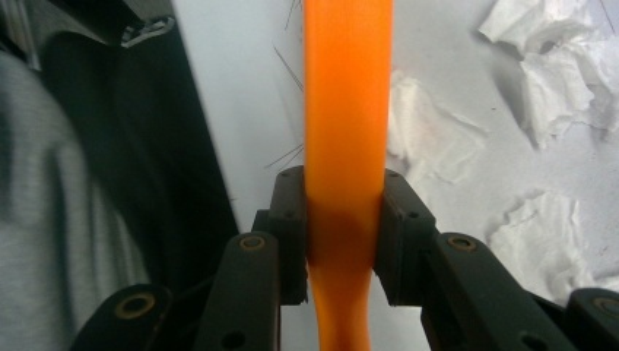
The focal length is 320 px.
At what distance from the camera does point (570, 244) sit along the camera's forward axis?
14.3 centimetres

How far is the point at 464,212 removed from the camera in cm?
15.3

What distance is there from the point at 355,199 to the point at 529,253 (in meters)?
0.113

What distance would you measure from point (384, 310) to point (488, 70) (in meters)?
0.128

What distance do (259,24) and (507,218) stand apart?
0.531 feet

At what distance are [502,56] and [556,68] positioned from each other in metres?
0.023

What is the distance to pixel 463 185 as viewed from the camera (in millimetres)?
153

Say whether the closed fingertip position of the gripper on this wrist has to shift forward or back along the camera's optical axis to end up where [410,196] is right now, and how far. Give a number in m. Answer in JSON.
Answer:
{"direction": "back", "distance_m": 0.027}

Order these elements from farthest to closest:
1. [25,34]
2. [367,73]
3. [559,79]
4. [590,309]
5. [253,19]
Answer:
[25,34] > [253,19] > [559,79] > [367,73] > [590,309]

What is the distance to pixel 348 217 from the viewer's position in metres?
0.087

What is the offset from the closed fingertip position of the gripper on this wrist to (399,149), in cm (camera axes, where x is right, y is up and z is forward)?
(3.6, 1.9, 4.6)

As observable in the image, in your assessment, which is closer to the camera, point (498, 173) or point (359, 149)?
point (359, 149)

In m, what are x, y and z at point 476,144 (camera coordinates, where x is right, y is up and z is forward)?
(0.080, 0.015, 0.152)

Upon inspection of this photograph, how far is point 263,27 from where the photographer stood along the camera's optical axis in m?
0.175

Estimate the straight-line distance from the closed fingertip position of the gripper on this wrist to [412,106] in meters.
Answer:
0.075

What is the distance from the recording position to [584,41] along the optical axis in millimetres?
140

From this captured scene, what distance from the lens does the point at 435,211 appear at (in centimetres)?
15.5

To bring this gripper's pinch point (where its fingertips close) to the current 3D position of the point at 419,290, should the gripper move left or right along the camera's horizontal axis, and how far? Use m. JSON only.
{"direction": "right", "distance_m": 0.018}

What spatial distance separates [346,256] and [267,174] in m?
0.095

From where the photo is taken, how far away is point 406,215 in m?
0.075

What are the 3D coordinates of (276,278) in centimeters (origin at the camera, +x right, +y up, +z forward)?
(-0.6, -2.0, 6.1)

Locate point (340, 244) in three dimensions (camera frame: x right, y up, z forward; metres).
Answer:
(0.009, -0.019, 0.088)

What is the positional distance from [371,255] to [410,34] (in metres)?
0.120

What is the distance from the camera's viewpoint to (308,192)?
0.089 m

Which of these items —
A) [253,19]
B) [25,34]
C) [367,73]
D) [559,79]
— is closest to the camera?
[367,73]

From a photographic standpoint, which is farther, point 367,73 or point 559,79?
point 559,79

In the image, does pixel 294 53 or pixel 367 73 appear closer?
pixel 367 73
